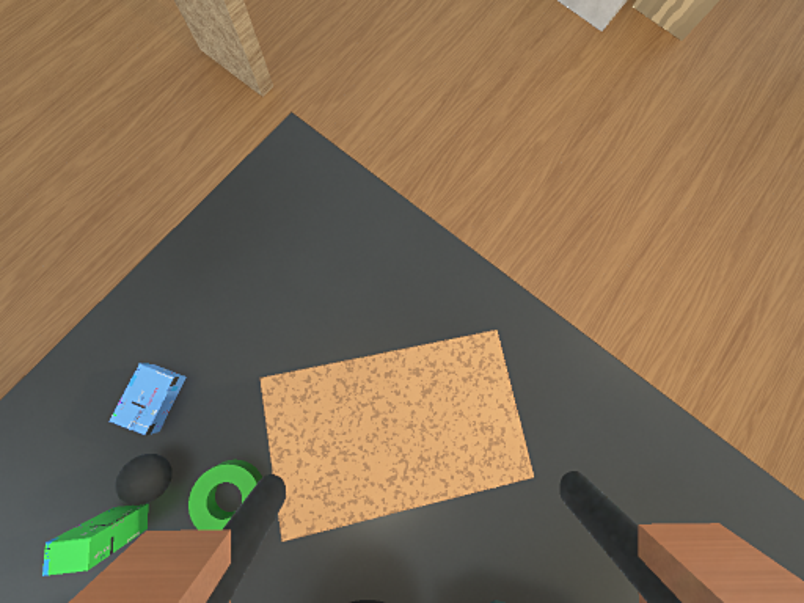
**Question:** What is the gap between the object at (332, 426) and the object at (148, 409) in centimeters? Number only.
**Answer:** 9.4

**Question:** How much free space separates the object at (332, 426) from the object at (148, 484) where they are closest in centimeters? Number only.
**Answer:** 10.5

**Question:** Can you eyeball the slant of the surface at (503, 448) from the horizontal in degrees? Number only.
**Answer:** 0

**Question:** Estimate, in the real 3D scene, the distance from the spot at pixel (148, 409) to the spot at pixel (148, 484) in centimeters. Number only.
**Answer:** 6.6

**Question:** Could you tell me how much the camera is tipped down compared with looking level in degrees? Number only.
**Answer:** 78

